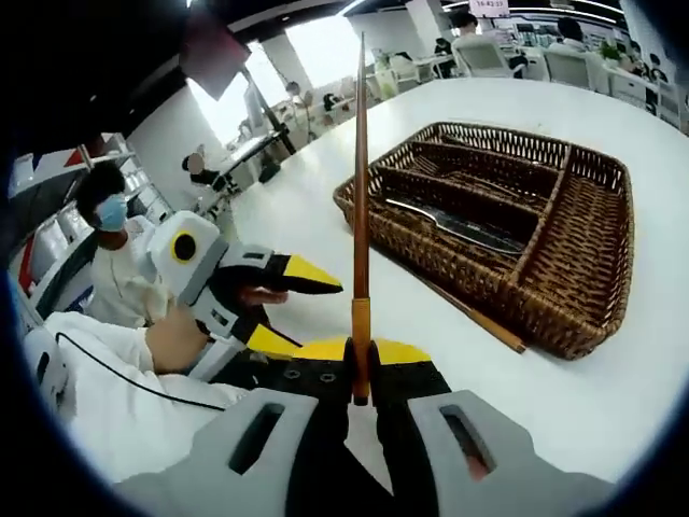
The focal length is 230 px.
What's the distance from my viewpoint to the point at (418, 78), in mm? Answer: around 2781 millimeters
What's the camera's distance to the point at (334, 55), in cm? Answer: around 350.8 centimeters
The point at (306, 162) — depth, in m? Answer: around 0.659 meters
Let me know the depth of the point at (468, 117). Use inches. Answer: around 18.1 inches
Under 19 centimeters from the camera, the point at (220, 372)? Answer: nope
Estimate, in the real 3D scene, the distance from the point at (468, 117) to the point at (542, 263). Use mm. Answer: around 455 millimeters
